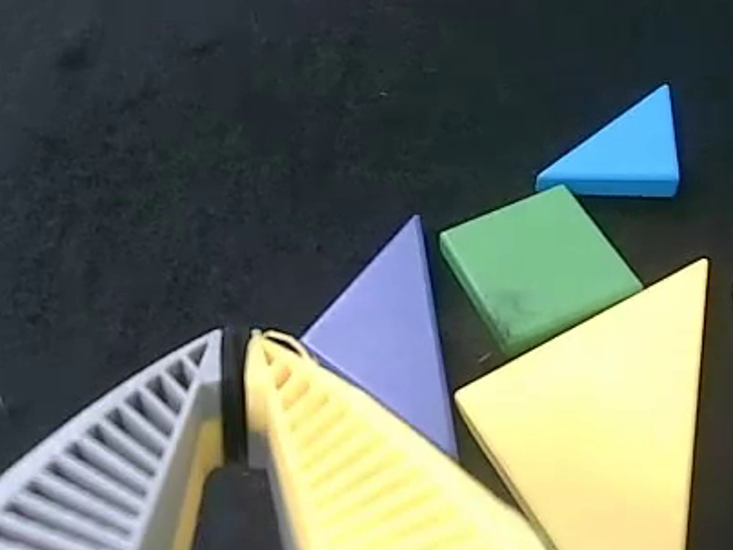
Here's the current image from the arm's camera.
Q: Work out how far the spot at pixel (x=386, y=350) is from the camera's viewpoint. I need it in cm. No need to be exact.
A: about 20 cm
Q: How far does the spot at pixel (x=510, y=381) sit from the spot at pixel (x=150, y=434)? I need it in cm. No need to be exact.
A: about 10 cm
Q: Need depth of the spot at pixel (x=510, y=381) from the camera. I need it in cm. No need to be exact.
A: about 19 cm
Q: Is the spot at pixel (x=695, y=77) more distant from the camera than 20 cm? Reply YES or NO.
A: YES
